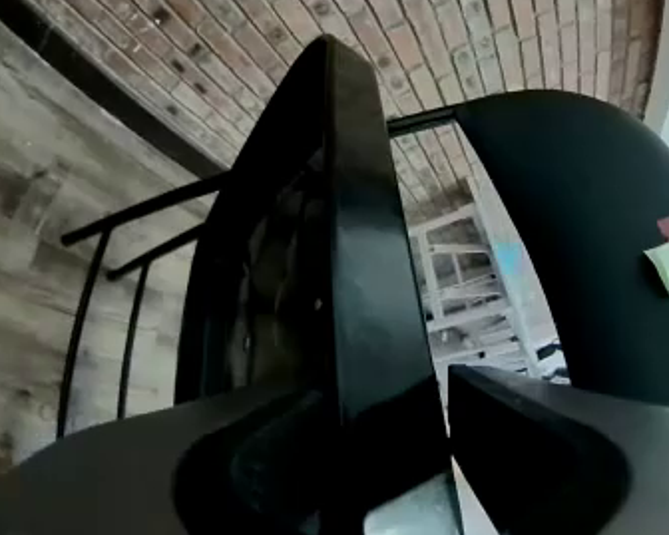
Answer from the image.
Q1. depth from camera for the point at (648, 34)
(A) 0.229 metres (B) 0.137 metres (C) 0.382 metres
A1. (C) 0.382 metres

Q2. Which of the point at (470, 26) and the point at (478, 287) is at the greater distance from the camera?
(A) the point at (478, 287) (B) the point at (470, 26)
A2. (A) the point at (478, 287)

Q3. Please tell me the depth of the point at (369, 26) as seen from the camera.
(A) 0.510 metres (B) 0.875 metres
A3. (A) 0.510 metres

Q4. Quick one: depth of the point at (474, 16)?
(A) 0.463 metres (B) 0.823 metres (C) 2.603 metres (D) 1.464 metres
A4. (A) 0.463 metres

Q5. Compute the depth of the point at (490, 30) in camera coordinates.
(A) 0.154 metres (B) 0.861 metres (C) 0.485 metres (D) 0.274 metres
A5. (C) 0.485 metres

